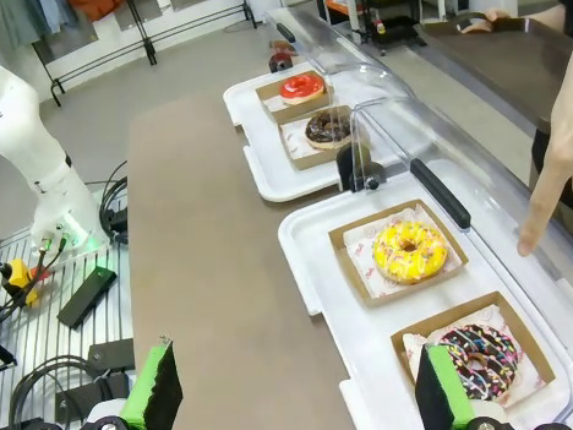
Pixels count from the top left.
What's the camera-distance offset of point x=127, y=97 beyond point x=134, y=412 (millimetres)? 3435
What's the camera-distance offset of point x=238, y=390 beyond point x=572, y=375 (millimetres)? 244
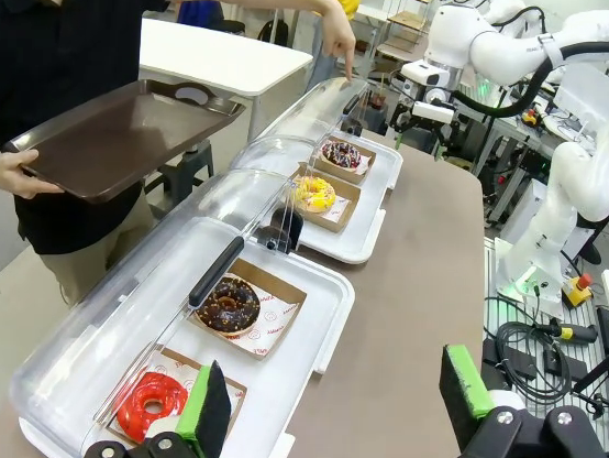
What's the camera-distance offset of point x=563, y=111 beyond point x=586, y=369 (millimetres)? 1414
What's the camera-distance offset of point x=419, y=255 beyond point x=423, y=412 (millimetres)? 244
